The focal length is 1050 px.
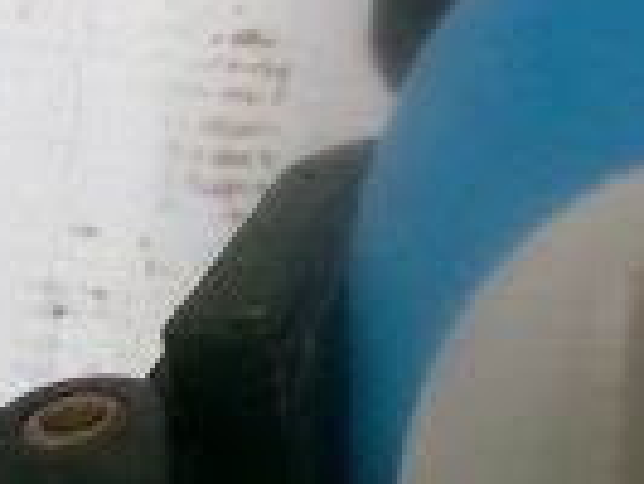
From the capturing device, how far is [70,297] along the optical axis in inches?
16.80

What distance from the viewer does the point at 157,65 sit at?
41.3cm

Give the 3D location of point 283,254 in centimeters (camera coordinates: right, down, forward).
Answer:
(-0.3, 0.1, 8.4)

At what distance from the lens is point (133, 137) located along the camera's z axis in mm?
417

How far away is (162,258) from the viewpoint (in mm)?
417

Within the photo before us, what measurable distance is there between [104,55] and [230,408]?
0.359 meters

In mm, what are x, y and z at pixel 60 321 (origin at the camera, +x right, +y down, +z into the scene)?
(-94, 29, 428)

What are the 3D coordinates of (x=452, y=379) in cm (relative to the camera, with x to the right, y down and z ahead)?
(0.7, 0.8, 5.9)

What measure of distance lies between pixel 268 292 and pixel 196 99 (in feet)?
1.110

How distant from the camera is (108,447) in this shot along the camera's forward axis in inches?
2.86

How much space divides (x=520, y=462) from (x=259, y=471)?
2.6 cm

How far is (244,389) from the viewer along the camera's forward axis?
0.248ft

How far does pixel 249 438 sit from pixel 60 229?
361mm

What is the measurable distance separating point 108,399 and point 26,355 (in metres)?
0.367

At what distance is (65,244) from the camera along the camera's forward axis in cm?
42.6

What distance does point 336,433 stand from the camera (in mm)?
82

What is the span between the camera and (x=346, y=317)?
8.3cm
